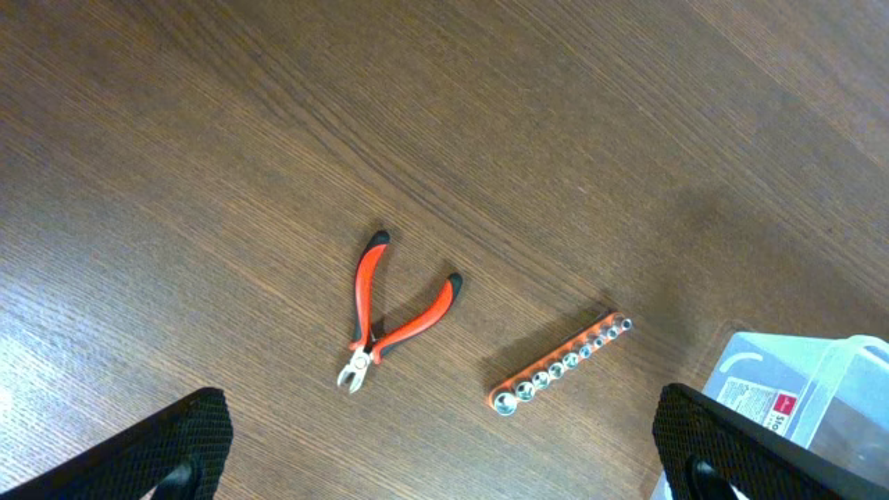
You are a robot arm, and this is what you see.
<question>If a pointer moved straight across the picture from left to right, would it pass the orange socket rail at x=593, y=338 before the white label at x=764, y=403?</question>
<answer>yes</answer>
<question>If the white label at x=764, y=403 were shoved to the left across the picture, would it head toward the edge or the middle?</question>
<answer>the middle</answer>
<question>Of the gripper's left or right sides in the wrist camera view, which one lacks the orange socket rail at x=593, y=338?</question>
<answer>left</answer>
